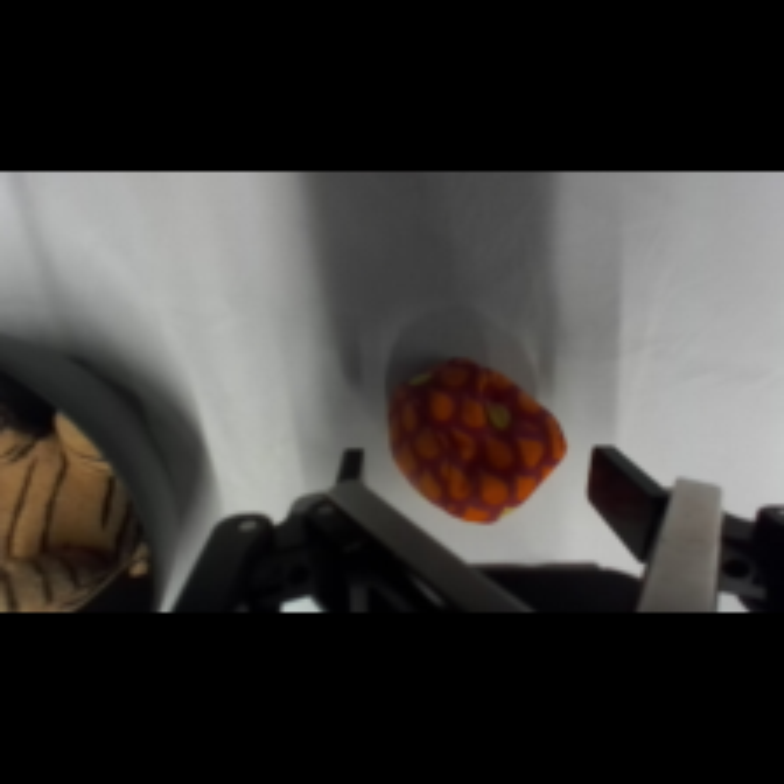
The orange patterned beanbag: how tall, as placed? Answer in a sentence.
It stands 5 centimetres high.

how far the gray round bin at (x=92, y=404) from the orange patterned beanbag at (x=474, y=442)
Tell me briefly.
Approximately 14 centimetres.

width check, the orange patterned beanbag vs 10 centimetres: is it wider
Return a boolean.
false

